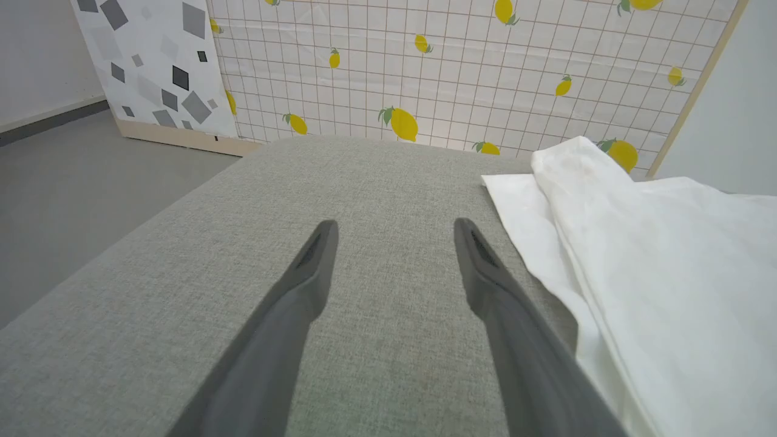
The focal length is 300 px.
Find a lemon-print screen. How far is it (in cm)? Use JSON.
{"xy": [455, 73], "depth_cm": 76.6}
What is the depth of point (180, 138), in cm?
111.6
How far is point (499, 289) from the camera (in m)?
0.09
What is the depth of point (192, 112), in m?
1.03
